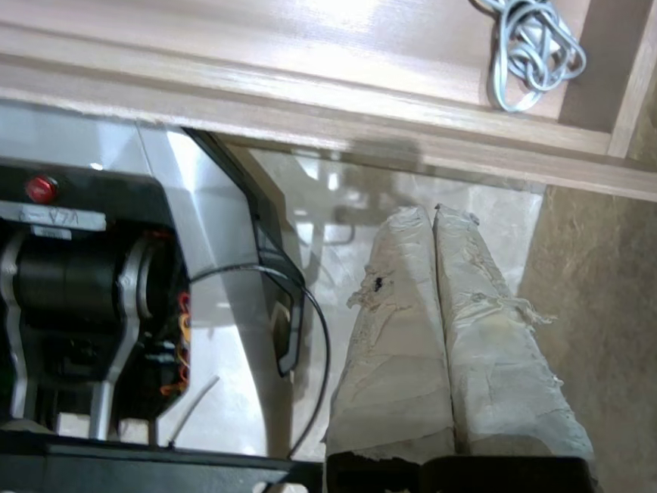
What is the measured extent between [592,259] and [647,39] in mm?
312

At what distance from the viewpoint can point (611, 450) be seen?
1.686ft

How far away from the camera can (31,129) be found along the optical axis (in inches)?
21.20

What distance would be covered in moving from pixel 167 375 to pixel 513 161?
533mm

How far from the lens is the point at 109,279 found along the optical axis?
25.54 inches

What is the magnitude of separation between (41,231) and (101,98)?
31.8cm

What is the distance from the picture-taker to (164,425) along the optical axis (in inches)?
26.70

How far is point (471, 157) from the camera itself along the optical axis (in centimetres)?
34.9

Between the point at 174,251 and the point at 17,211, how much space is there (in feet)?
0.55

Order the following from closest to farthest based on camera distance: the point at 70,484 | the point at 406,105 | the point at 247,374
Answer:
the point at 70,484
the point at 406,105
the point at 247,374

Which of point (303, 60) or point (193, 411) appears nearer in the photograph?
point (303, 60)

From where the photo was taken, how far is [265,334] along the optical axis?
0.64 m

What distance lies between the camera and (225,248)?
0.58 meters

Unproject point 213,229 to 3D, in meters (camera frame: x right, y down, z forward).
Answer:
(-0.129, -0.019, 0.575)

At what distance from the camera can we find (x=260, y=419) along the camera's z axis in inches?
26.34

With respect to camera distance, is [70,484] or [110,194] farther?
[110,194]

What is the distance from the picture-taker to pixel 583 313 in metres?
0.61

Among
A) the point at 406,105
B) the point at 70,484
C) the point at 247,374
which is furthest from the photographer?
the point at 247,374

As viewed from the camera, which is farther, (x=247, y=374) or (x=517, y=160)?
(x=247, y=374)

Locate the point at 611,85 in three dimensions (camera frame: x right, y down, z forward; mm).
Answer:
(255, -146, 413)

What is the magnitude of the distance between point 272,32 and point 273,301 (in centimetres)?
32.0

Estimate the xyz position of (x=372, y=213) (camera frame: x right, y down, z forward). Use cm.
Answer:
(7.3, -5.4, 80.2)

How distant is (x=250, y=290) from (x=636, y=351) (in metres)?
0.45
